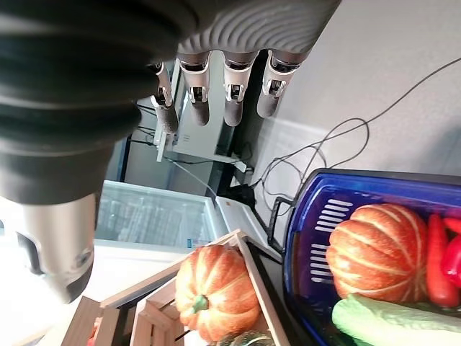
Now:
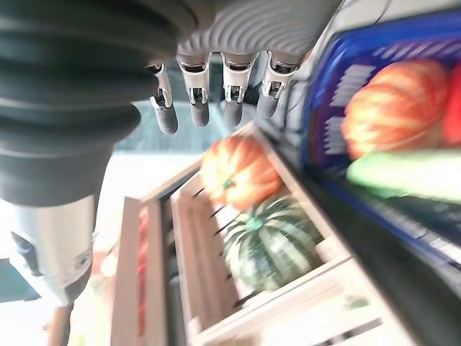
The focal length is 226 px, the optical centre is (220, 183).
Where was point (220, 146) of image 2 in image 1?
[200, 255]
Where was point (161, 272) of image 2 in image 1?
out of view
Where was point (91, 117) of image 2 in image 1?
on the gripper
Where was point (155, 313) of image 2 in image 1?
out of view
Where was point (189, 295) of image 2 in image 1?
out of view
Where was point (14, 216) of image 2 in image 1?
on the gripper
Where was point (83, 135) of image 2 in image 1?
on the gripper
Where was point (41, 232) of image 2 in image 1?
on the gripper
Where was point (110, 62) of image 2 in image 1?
on the gripper
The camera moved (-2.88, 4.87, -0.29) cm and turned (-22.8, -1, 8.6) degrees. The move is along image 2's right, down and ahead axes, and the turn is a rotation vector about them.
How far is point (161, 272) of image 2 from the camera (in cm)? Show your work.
Same point in image 1: out of view, so can't triangulate
Estimated depth ≈ 59.9 cm
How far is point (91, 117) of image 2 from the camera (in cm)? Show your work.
Same point in image 1: it moves with the camera, so can't triangulate
Estimated depth ≈ 6.4 cm
